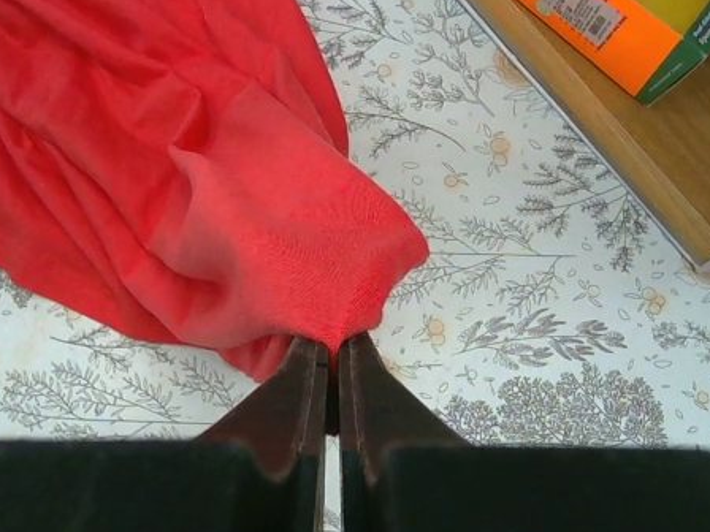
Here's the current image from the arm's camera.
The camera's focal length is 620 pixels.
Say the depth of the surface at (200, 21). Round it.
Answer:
15 inches
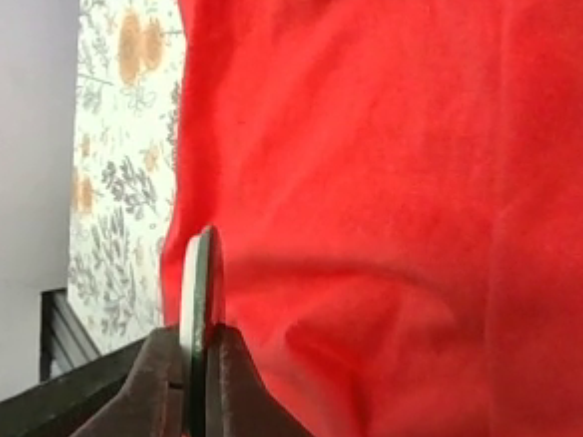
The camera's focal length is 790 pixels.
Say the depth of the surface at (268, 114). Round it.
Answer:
13 inches
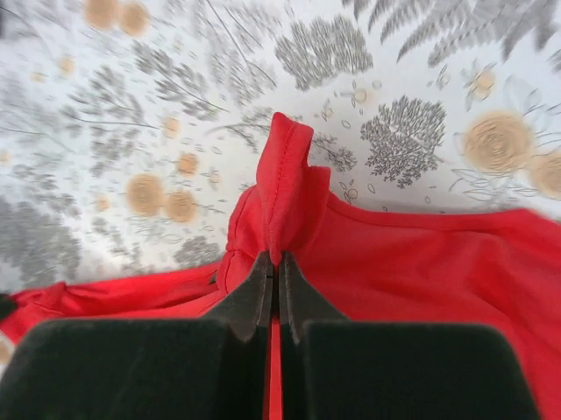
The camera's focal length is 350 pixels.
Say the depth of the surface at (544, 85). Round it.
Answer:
9 inches
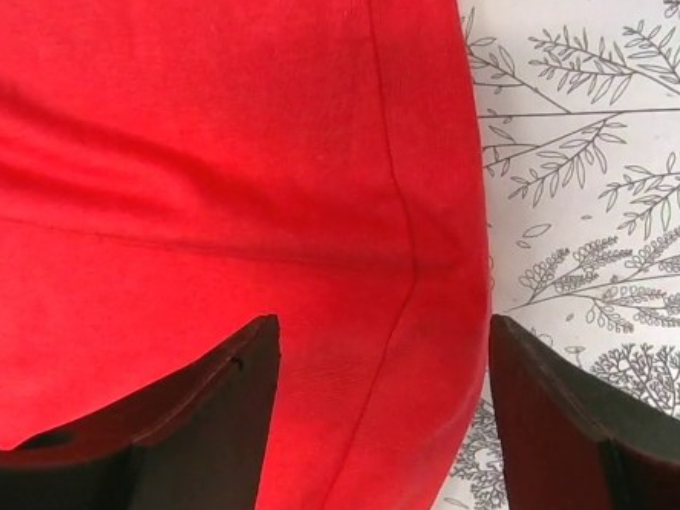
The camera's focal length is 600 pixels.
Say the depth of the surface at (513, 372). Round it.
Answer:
5 inches
